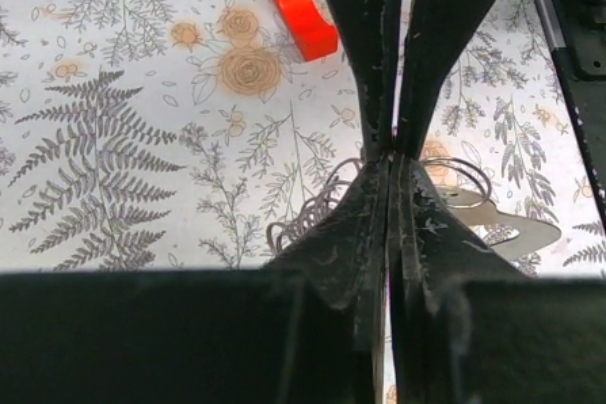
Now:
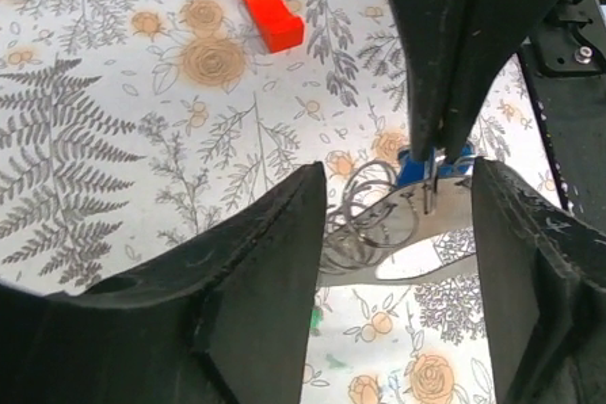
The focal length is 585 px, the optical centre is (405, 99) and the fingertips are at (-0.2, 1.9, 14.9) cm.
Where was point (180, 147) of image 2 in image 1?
[220, 156]
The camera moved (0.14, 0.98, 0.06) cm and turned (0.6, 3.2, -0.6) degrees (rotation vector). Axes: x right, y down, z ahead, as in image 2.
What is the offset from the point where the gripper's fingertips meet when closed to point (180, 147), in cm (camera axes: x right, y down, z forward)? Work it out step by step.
Match in image 1: (220, 156)
Lens distortion: small, but there's too little parallax to triangulate reliably
Depth ~ 37.4 cm
Right of the camera = (x - centre x) * depth / focal length = (180 - 405) * 37.4 / 585 = -14.4 cm
Down from the camera = (y - centre y) * depth / focal length = (147 - 99) * 37.4 / 585 = 3.1 cm
Offset = (right, down, depth) - fingertips = (-14.4, 3.1, 37.4) - (-0.2, 1.9, 14.9) = (-14.2, 1.2, 22.5) cm
Between the fingers? no
